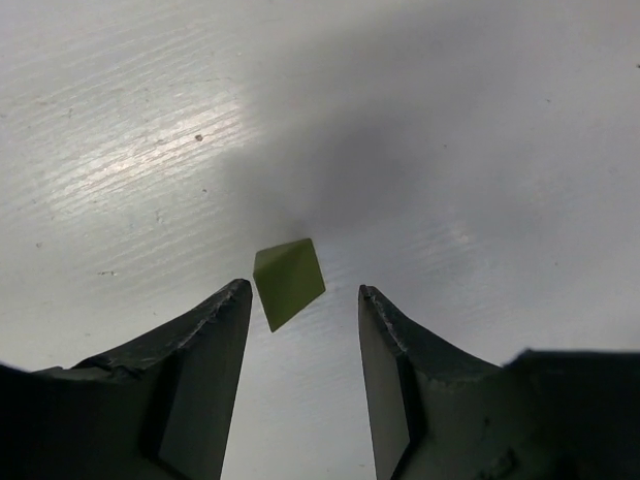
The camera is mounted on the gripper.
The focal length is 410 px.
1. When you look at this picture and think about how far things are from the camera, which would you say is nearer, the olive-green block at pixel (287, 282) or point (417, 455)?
point (417, 455)
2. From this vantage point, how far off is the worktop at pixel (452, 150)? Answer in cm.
18.9 cm
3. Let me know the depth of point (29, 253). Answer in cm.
18.1 cm
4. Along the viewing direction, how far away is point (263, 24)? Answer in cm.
16.6 cm
